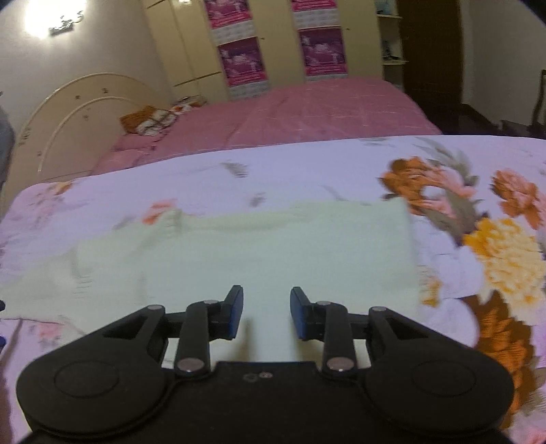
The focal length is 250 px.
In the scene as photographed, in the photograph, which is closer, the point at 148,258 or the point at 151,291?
the point at 151,291

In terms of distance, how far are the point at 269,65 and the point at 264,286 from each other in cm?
242.3

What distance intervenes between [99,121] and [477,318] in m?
2.030

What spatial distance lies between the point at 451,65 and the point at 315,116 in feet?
8.107

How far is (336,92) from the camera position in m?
1.400

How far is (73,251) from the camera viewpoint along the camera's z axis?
1.124ft

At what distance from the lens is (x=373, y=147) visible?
35.3 centimetres

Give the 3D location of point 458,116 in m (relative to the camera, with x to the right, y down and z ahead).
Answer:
(2.189, -1.336, 2.084)

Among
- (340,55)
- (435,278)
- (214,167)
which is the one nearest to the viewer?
(435,278)

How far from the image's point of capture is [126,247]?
12.49 inches

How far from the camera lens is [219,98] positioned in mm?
2317

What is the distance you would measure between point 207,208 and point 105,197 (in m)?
0.273

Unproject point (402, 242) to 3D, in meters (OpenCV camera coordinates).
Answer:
(0.127, 0.009, 0.217)

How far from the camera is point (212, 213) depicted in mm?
322

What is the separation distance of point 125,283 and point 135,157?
4.598 ft

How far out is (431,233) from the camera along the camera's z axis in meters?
0.222

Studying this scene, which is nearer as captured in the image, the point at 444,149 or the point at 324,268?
the point at 324,268

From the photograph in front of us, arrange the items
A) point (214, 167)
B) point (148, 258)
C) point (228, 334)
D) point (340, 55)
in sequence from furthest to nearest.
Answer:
point (340, 55), point (214, 167), point (148, 258), point (228, 334)

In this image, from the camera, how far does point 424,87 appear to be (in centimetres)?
217.9

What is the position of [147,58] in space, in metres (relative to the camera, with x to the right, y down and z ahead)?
(-1.159, -1.678, 1.820)

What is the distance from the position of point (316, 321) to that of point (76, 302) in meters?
0.330

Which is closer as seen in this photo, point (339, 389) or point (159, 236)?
point (339, 389)

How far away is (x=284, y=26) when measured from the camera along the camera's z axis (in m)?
1.712
